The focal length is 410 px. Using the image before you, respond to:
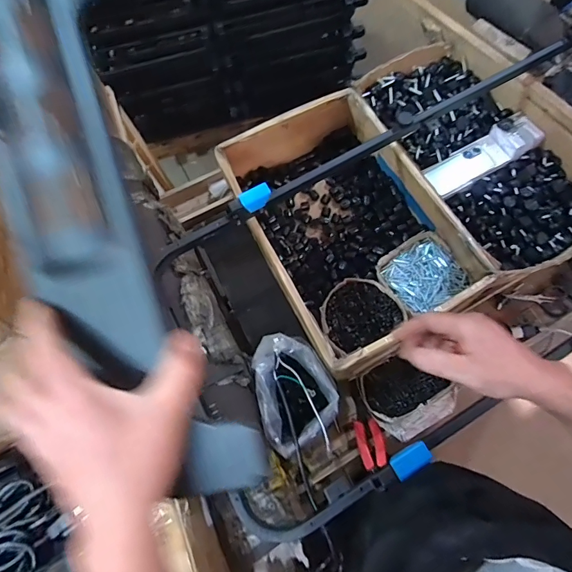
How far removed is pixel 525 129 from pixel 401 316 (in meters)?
0.514

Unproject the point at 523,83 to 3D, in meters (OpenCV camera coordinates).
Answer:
(0.538, -0.456, 0.846)

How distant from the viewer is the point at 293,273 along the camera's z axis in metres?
0.905

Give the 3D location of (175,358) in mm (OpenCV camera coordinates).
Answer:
(-86, 56, 350)

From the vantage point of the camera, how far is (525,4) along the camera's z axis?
0.899 m

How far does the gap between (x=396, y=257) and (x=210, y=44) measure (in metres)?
1.046

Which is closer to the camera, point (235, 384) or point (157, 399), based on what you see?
point (157, 399)

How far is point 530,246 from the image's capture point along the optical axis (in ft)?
2.680

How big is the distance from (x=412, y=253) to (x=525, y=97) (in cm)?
44.9

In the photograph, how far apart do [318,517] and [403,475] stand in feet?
0.418

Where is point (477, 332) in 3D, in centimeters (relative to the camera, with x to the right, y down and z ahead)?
(20.5, 4.8, 43.5)

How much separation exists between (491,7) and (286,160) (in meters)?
0.706

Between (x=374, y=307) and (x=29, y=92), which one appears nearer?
(x=29, y=92)

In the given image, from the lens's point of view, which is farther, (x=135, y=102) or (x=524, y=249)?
(x=135, y=102)

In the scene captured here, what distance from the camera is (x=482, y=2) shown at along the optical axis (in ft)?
3.276

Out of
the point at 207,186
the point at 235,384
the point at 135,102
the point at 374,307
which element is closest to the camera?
the point at 235,384

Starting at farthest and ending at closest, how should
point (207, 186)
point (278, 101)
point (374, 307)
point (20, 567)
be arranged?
1. point (278, 101)
2. point (207, 186)
3. point (374, 307)
4. point (20, 567)

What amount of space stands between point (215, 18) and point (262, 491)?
134.0 centimetres

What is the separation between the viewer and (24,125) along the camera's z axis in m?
0.353

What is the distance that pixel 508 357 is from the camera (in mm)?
422

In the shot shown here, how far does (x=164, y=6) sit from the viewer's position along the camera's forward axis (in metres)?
1.229

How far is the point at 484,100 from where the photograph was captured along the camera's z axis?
915mm

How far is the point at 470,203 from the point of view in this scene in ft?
2.873
